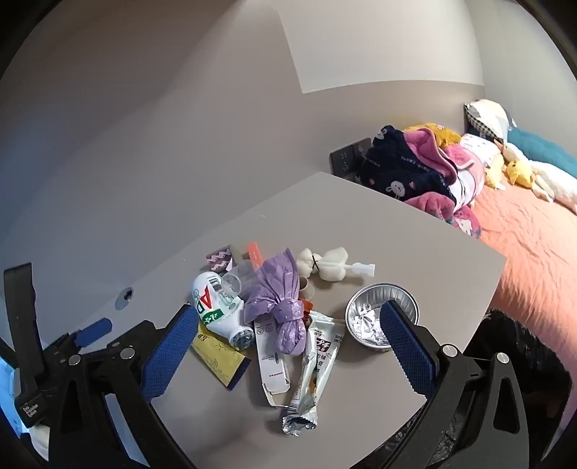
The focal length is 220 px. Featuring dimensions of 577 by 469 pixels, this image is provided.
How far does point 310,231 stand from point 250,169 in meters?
0.203

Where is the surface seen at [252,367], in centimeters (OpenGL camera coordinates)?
(-4.4, -15.0, -23.6)

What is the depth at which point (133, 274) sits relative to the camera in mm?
415

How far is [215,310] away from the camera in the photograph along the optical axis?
279 millimetres

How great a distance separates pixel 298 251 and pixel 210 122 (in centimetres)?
30.4

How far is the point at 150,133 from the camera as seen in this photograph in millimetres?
317

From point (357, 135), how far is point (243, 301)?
56.7 centimetres

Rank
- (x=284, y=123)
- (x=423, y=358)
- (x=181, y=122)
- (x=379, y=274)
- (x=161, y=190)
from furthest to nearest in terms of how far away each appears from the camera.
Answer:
1. (x=284, y=123)
2. (x=161, y=190)
3. (x=181, y=122)
4. (x=379, y=274)
5. (x=423, y=358)

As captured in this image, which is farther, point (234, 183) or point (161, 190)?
point (234, 183)

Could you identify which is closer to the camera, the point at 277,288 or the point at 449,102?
the point at 277,288

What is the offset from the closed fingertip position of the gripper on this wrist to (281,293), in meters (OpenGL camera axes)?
(-0.009, -0.018, -0.106)

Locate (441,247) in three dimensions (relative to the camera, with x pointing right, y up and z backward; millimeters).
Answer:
(239, -7, -288)

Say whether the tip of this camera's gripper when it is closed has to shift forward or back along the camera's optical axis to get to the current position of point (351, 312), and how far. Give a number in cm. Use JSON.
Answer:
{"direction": "forward", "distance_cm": 10.3}

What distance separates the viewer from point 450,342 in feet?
0.615

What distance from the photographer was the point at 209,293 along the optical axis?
0.298 metres

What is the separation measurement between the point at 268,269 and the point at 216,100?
1.127 ft

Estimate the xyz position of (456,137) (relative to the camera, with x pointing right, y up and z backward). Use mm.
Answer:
(660, 414, -615)

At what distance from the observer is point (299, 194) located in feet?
1.661

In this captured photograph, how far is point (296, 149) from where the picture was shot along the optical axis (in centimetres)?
50.7

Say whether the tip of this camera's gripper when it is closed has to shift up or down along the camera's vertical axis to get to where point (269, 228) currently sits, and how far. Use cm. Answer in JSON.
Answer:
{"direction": "up", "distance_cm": 6.4}

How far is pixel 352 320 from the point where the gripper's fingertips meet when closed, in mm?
130

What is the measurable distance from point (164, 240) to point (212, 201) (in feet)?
0.451

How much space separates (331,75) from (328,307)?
0.549m

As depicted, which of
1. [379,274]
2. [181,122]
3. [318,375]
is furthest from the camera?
[181,122]

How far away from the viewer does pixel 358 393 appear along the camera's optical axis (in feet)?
0.606

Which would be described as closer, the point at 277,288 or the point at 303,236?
the point at 277,288

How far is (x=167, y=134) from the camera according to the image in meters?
0.336
